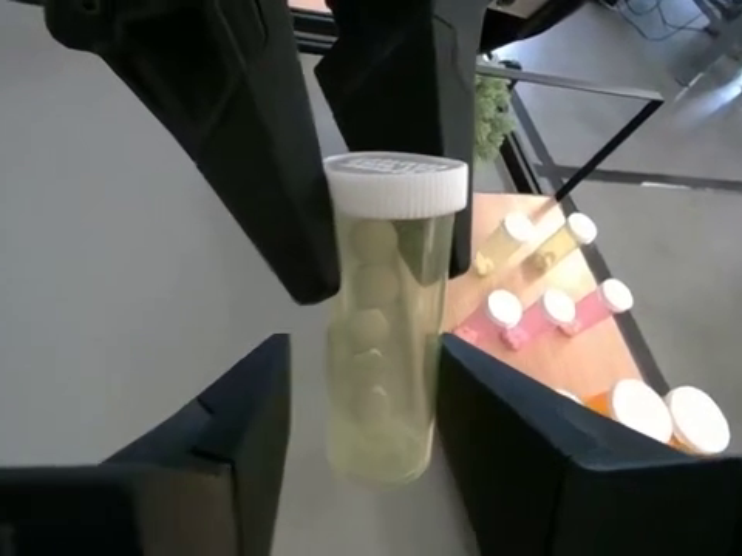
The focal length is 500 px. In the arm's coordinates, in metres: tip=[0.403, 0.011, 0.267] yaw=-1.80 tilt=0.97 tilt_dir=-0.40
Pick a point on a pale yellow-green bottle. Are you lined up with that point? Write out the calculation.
Pale yellow-green bottle: at (382, 311)
Spot straight below the gripper: (370, 364)
Error right in the image ~ -0.007 m, after correcting for the viewing angle (in raw pixels, the point is right of the landing spot)
Error up in the image ~ -0.002 m
Image right, in the arm's axes = (cos(yaw), sin(yaw)) = (cos(-1.80), sin(-1.80)) = (-0.227, -0.974)
Image up, in the arm's axes = (-sin(yaw), cos(yaw)) = (0.974, -0.227)
Move = error right * image right + error up * image up = -0.007 * (-0.227, -0.974) + (-0.002) * (0.974, -0.227) = (0.000, 0.007) m
New position = tip + move = (0.403, 0.011) + (0.000, 0.007) = (0.403, 0.018) m
Distance to move = sqrt(0.000**2 + 0.007**2) = 0.007 m
Lined up (within 0.02 m)? 0.007 < 0.02, so yes
